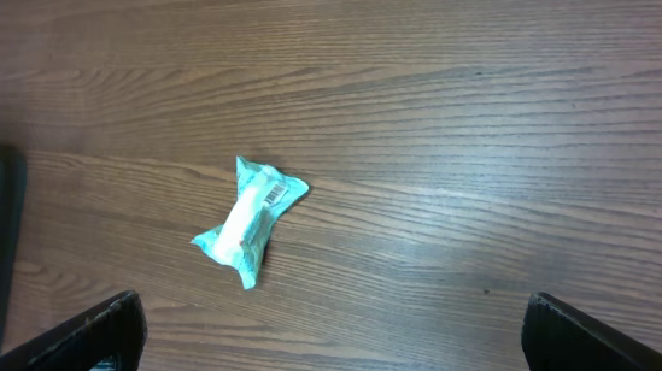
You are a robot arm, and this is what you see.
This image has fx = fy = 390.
Query: Is the green packet at pixel column 234, row 241 right of the gripper or left of it?
Result: Left
Query: How far does the hand need to go straight ahead to be even with the green packet at pixel column 234, row 241 in centimetres? Roughly is fine.
Result: 25 centimeters
Query: Check the distance from my fingertips to the barcode at pixel column 277, row 190. I need it in centimetres. Roughly is fine.
Result: 31 centimeters
